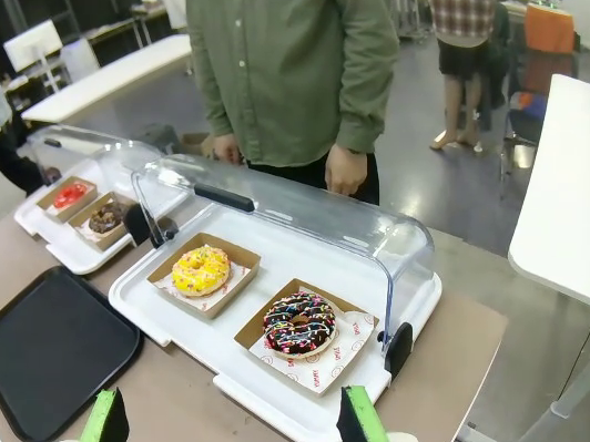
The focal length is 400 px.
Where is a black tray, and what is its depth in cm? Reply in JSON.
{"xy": [56, 345], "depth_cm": 61.1}
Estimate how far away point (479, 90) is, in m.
2.045
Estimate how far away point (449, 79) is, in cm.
203.8
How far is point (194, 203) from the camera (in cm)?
81.6
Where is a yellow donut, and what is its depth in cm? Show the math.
Position in the image: (202, 270)
Edge pixels: (176, 284), (227, 258)
Apparent span = sqrt((227 - 176)^2 + (284 - 258)^2) = 57 px
True span: about 9.0 cm
Depth = focal length * true span / apparent span = 400 * 9.0 / 57 = 63.2 cm
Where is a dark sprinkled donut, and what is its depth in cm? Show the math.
Position in the image: (299, 322)
Edge pixels: (265, 335), (333, 313)
Apparent span = sqrt((333 - 265)^2 + (335 - 313)^2) = 71 px
True span: about 9.2 cm
Depth = focal length * true span / apparent span = 400 * 9.2 / 71 = 51.8 cm
